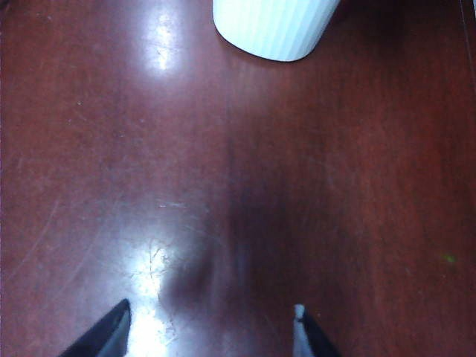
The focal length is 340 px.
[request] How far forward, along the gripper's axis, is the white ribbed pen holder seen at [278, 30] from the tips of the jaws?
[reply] About 17.7 cm along the axis.
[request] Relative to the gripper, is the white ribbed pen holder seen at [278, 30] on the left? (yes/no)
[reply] no
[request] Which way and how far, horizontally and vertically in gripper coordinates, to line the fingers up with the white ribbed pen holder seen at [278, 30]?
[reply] Move 3.0 cm to the right and 5.7 cm up.
